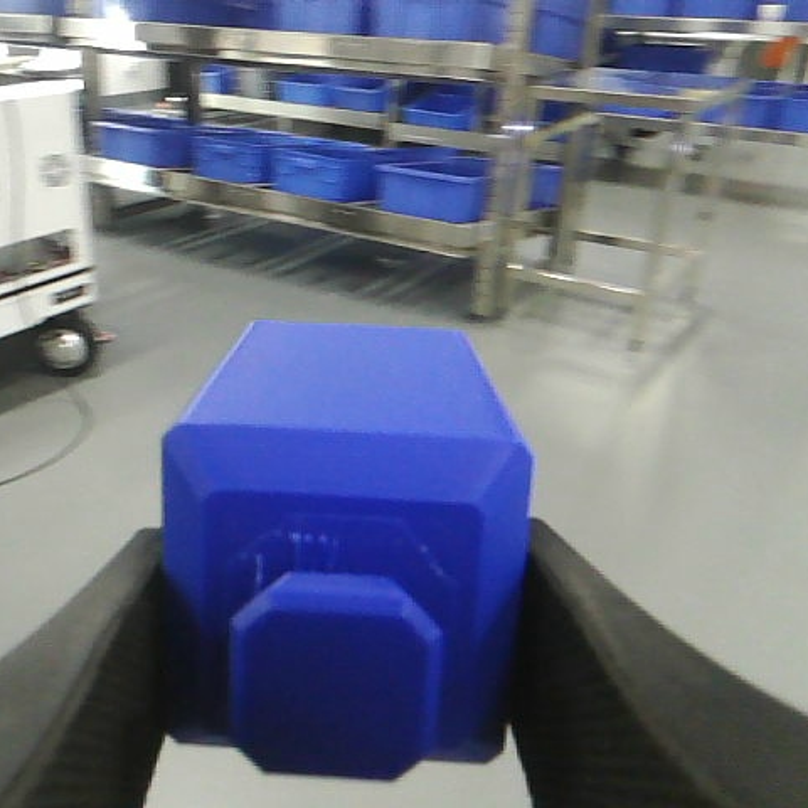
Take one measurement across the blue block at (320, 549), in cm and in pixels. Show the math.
Real size: about 4.8 cm
Edges: (162, 543), (527, 559)
Apparent size = sqrt((527 - 162)^2 + (559 - 543)^2) = 365 px
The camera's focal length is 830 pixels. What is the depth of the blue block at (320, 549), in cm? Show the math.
Distance = focal length * real size / apparent size = 830 * 4.8 / 365 = 10.9 cm
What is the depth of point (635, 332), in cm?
271.7
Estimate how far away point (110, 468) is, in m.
2.075
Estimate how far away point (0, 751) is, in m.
0.069
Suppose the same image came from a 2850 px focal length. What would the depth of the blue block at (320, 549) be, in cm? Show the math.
Distance = focal length * real size / apparent size = 2850 * 4.8 / 365 = 37.5 cm
